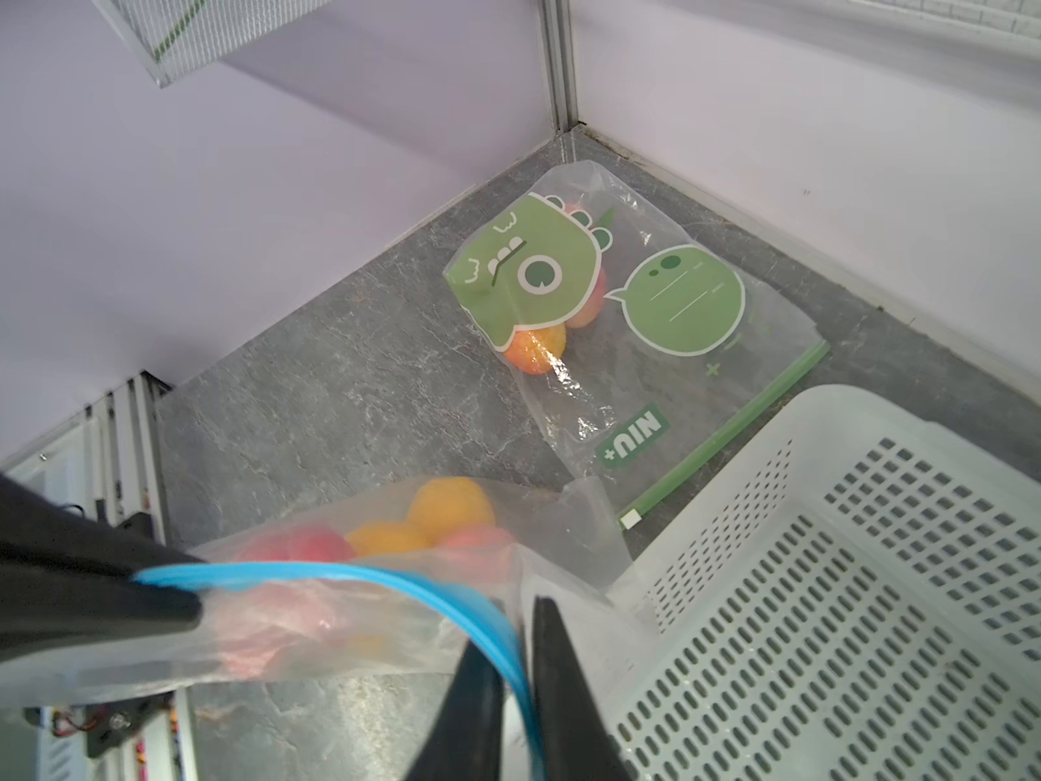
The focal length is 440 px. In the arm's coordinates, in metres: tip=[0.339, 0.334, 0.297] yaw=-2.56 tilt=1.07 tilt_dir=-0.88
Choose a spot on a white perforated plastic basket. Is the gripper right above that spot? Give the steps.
White perforated plastic basket: at (894, 603)
Going straight down, the gripper lands at: (588, 680)
Error right in the image ≈ 0.217 m
Error up in the image ≈ 0.042 m
Image right, in the arm's axes = (cos(yaw), sin(yaw)) = (cos(-2.56), sin(-2.56)) = (-0.836, -0.549)
Image up, in the arm's axes = (-sin(yaw), cos(yaw)) = (0.549, -0.836)
Move = error right · image right + error up · image up = 0.217 · (-0.836, -0.549) + 0.042 · (0.549, -0.836) = (-0.158, -0.154) m
New position = tip + move = (0.339, 0.334) + (-0.158, -0.154) = (0.181, 0.180) m
Length of the move = √((-0.158)² + (-0.154)²) = 0.221 m
Lined up (within 0.02 m)? 0.221 ≥ 0.02, so no
